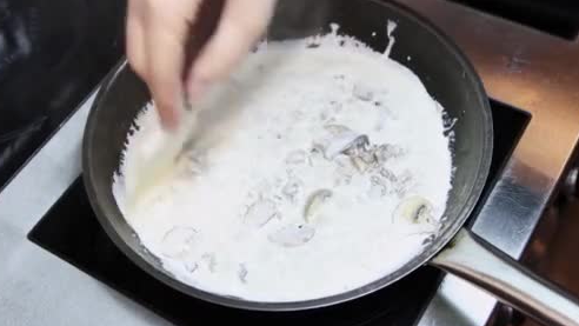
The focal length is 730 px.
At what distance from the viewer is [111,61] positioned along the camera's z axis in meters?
0.78

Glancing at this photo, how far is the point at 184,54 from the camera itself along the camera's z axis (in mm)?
603

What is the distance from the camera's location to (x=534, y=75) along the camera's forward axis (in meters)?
0.73

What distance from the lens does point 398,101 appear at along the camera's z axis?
0.77 metres

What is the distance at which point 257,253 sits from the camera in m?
0.67

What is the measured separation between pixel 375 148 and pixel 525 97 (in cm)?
15

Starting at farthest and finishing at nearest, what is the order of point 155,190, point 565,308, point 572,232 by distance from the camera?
point 572,232
point 155,190
point 565,308

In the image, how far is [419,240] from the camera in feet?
2.17

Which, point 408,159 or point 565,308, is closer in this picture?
point 565,308

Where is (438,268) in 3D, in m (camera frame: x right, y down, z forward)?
(0.12, 0.09, 0.59)

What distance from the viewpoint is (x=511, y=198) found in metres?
0.65

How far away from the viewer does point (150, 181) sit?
0.73 meters

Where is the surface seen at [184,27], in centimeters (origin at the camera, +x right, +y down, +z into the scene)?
(-8, -11, 59)

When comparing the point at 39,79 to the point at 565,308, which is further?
the point at 39,79

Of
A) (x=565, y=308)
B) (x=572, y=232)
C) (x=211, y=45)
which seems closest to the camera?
(x=565, y=308)

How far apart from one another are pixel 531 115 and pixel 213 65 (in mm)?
308

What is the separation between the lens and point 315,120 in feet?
2.52

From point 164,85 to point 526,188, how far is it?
328 mm

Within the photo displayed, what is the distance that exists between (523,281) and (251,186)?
290 millimetres

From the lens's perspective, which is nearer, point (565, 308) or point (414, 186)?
point (565, 308)

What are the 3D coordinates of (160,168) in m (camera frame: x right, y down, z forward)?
(-0.13, 0.01, 0.73)

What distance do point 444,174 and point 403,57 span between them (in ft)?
0.48

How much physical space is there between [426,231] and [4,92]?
1.49 ft
